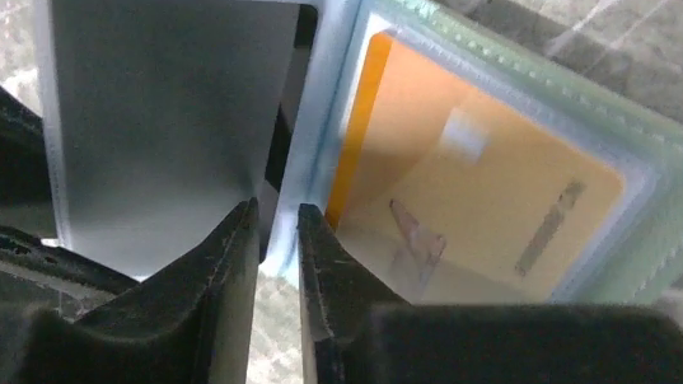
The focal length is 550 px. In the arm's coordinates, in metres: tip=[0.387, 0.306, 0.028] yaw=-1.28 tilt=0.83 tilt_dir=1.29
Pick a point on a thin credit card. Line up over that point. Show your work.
Thin credit card: at (472, 202)
Going straight down, the gripper lands at: (276, 212)
Gap right in the picture ~ 0.051 m
Gap up in the picture ~ 0.023 m
Picture right, in the arm's axes = (cos(yaw), sin(yaw)) = (cos(-1.28), sin(-1.28)) = (0.287, -0.958)
Picture up, in the arm's axes = (-sin(yaw), cos(yaw)) = (0.958, 0.287)
Move = gap right * picture right + gap up * picture up = 0.051 * (0.287, -0.958) + 0.023 * (0.958, 0.287) = (0.037, -0.042) m
Goal = tip + move = (0.387, 0.306) + (0.037, -0.042) = (0.424, 0.264) m
Length of the move = sqrt(0.037**2 + (-0.042)**2) = 0.056 m
Already lined up (within 0.02 m)? 0.056 >= 0.02, so no
